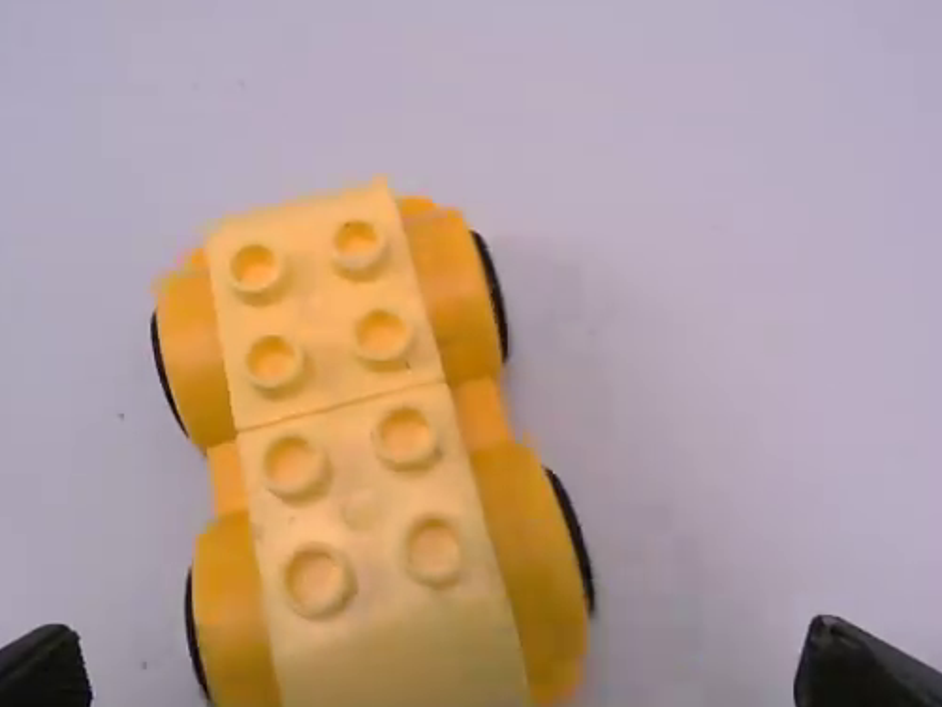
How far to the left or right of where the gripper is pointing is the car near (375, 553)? left 0.3 inches
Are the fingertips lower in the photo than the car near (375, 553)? yes
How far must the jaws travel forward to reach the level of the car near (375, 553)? around 0.3 inches
